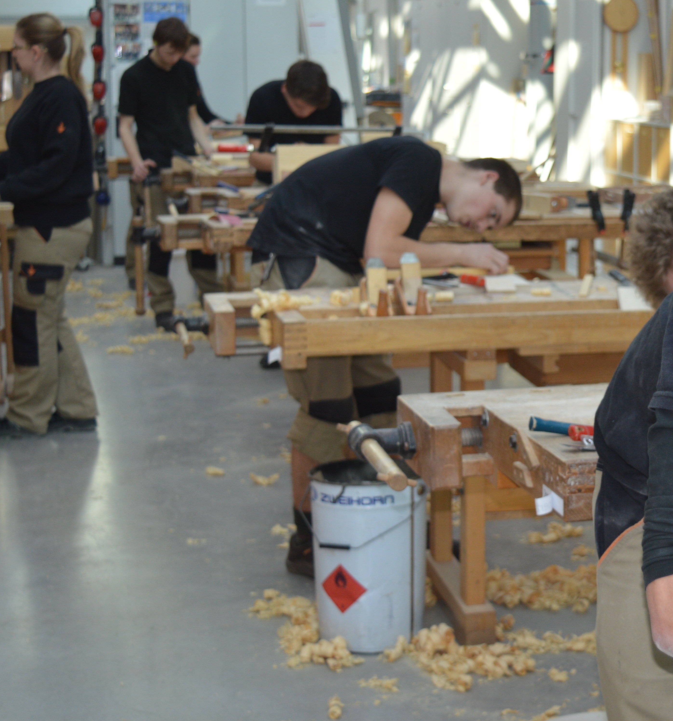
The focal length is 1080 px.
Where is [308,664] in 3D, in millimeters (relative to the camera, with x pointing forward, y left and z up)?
(2764, 71, -775)

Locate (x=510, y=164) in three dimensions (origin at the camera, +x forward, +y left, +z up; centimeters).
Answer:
(516, -82, 93)

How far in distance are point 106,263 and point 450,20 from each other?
15.8 feet

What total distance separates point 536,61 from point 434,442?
28.9 feet

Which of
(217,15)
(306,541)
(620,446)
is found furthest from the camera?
(217,15)

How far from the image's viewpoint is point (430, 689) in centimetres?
263

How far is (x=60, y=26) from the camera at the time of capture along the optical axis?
14.3 ft

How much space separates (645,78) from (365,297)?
20.9 ft

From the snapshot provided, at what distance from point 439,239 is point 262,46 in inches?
203

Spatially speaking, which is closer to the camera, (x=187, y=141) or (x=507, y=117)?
(x=187, y=141)

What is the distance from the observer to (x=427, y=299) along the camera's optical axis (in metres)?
2.96

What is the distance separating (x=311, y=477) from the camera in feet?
9.48

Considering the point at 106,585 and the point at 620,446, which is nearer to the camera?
the point at 620,446

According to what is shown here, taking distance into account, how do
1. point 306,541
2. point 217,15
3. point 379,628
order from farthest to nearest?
1. point 217,15
2. point 306,541
3. point 379,628

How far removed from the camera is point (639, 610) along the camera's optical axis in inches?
49.2

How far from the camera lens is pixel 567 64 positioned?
891cm

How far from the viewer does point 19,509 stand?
383cm

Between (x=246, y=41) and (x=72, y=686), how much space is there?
7.09 m

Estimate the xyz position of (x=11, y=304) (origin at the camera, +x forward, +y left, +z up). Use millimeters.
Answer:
(4833, 1467, 252)

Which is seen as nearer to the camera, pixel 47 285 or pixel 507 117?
pixel 47 285

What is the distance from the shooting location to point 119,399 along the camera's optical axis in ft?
17.3

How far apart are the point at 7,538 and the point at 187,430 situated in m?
1.31

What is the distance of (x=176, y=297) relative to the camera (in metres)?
7.89
